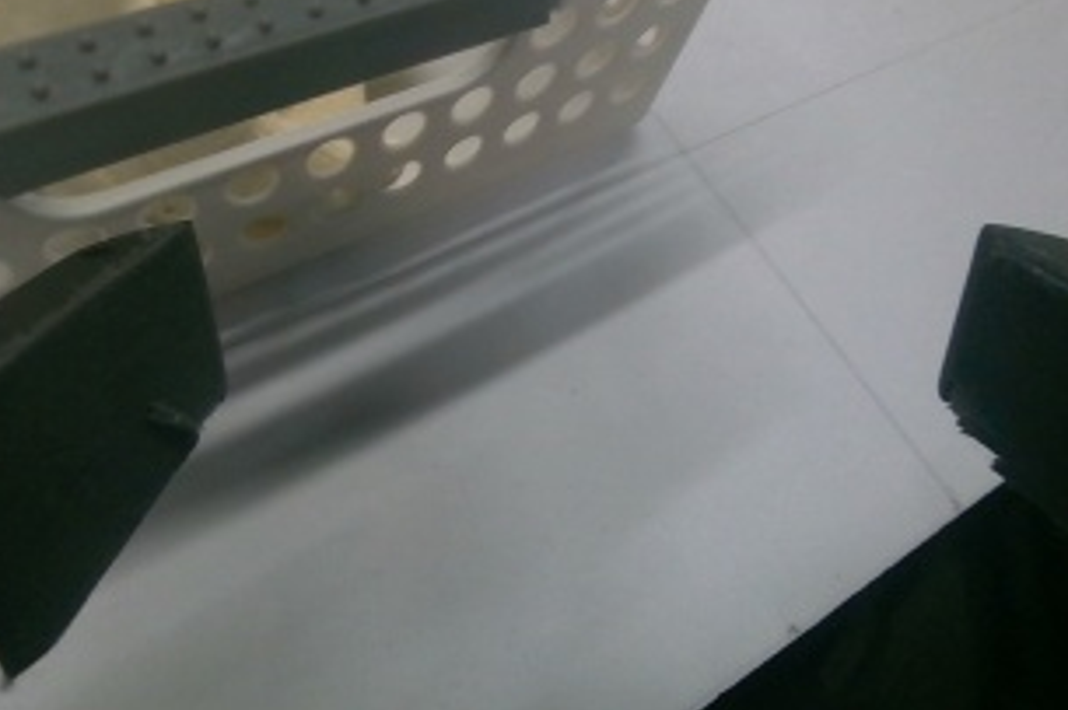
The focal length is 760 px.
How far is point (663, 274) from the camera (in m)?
0.182
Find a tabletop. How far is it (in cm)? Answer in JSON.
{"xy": [537, 480], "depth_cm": 15.5}
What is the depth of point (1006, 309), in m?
0.080
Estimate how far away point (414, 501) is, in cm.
14.9
